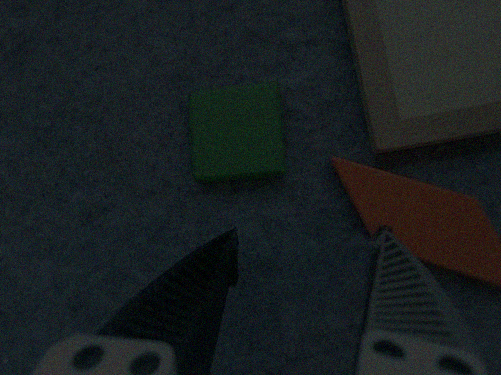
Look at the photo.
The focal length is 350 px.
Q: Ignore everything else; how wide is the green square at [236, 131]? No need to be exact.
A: Close to 3 cm.
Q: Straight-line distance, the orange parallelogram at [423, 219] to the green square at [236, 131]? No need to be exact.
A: Straight line: 7 cm.
